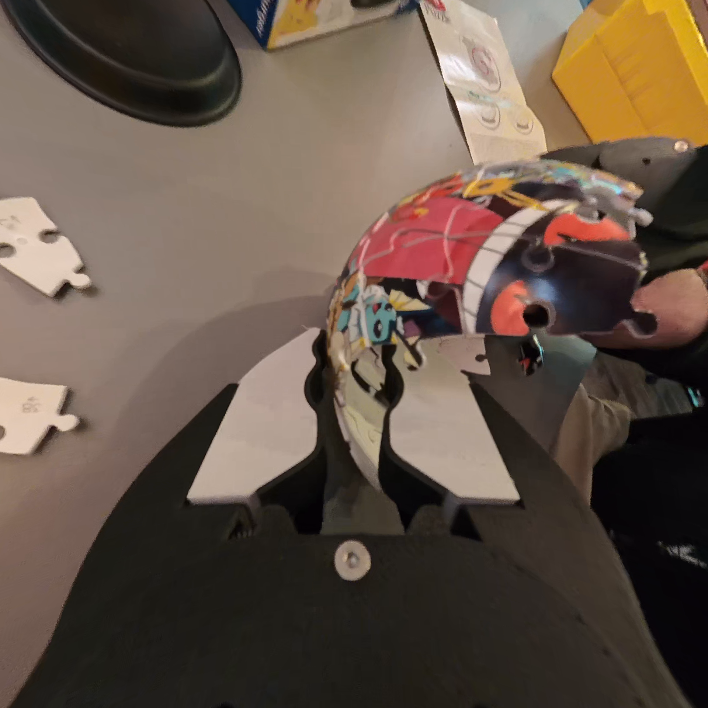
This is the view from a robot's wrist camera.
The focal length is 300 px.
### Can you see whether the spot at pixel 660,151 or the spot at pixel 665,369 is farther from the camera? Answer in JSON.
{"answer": "spot at pixel 665,369"}

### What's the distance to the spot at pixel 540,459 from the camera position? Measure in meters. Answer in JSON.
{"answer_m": 0.070}

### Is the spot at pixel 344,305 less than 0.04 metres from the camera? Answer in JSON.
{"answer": false}

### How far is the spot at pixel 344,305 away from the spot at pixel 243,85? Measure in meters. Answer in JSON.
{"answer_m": 0.161}

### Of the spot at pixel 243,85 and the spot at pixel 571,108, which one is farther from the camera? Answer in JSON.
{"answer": "spot at pixel 571,108"}

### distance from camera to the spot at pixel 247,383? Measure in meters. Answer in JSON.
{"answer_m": 0.093}

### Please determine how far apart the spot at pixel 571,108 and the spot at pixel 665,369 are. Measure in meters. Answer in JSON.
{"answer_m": 0.402}

